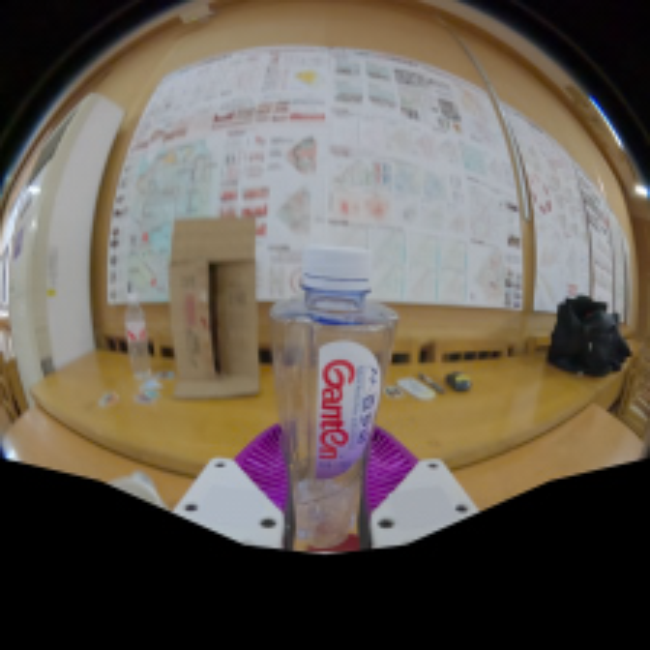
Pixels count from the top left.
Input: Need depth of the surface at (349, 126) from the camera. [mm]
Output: 660
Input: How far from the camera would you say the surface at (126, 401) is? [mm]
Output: 418
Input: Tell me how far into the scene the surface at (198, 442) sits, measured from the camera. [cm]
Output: 35.2
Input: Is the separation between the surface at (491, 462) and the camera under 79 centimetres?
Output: yes
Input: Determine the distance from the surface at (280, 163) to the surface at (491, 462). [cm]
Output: 95.4
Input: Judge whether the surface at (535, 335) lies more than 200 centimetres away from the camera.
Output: no
